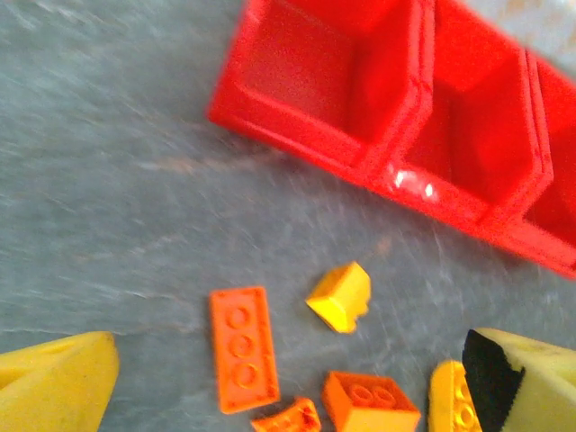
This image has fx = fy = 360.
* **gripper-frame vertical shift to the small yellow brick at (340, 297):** 2.6 inches down
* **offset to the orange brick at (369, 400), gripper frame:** 1.9 inches right, then 4.4 inches down, then 2.7 inches forward
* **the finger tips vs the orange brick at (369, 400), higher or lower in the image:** higher
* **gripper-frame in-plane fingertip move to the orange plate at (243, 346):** 1.0 inches left, then 3.2 inches down
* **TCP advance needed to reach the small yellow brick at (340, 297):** 4.1 inches
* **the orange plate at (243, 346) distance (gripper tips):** 4.6 inches
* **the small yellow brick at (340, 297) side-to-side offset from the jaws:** 1.3 inches right
